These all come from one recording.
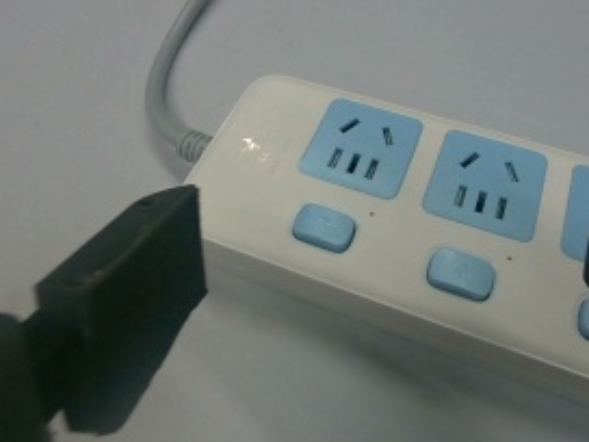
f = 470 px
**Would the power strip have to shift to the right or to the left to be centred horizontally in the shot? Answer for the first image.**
left

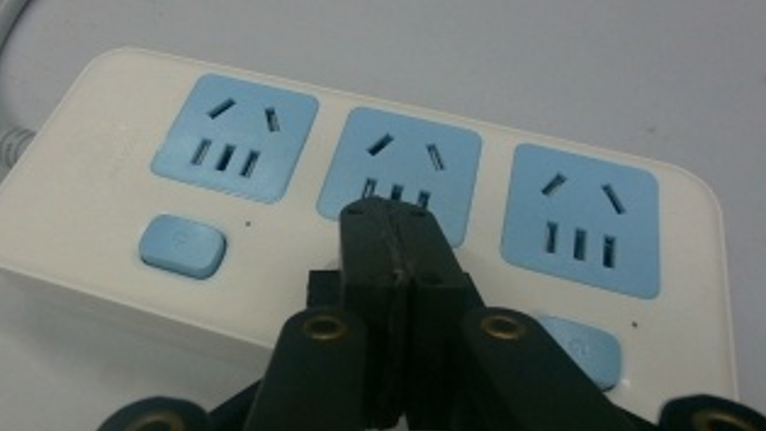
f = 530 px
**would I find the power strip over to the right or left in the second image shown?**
left

